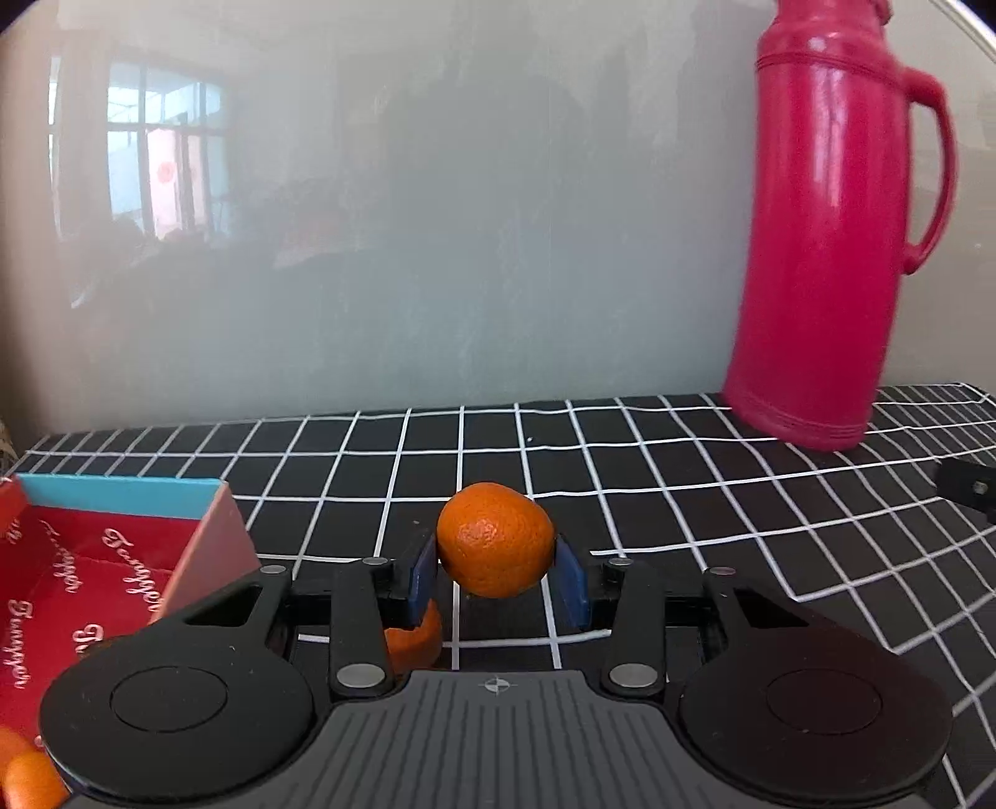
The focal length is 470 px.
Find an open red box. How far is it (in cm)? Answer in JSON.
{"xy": [206, 548], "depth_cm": 13.9}
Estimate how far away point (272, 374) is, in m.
0.35
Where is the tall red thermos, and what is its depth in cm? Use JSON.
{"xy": [822, 249], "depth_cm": 23.2}
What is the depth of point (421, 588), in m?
0.10
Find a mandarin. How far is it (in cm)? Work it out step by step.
Pixel: (495, 539)
Endpoints: (455, 581), (532, 501)
Span in the image = sqrt((532 - 455)^2 + (581 - 501)^2) = 111 px
True span ≈ 3.3 cm
Depth = focal length * true span / span in the image = 470 * 3.3 / 111 = 14.0 cm
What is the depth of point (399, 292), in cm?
33.1
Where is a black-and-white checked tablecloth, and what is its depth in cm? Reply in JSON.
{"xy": [685, 498], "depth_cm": 24.2}
